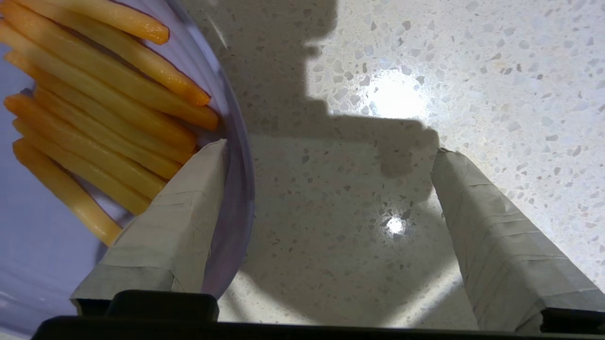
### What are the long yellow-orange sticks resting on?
A light purple plate

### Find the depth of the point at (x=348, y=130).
approximately 142mm

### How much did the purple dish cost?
Can't tell from the photo

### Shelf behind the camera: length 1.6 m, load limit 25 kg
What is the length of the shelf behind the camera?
1.6 m

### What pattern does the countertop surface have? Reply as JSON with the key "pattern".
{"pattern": "speckled"}

